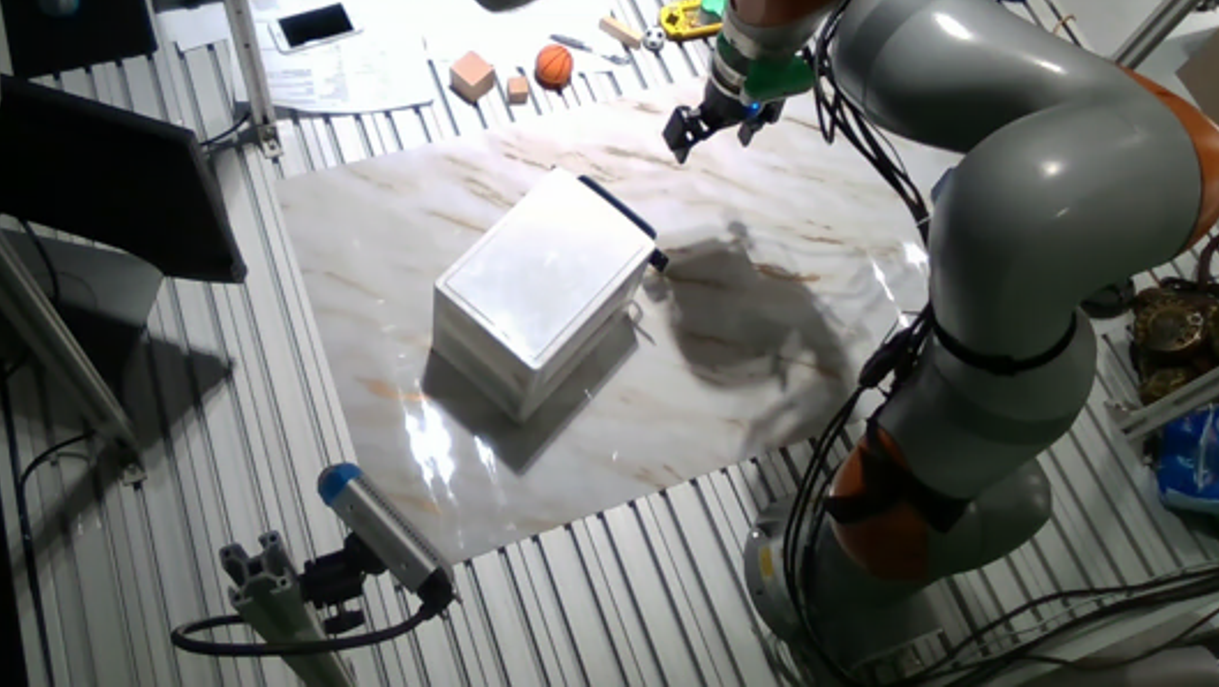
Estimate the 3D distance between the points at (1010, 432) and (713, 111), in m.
0.532
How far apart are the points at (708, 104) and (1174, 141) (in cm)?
58.1
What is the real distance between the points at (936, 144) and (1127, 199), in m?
0.192
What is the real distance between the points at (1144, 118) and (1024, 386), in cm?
22.0
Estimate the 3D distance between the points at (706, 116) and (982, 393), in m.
0.517
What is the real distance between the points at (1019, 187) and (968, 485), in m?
0.310
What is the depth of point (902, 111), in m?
0.854
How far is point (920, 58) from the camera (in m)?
0.831
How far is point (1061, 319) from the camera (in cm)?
76.3
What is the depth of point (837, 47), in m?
0.901
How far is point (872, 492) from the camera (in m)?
0.951
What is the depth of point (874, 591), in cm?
100.4
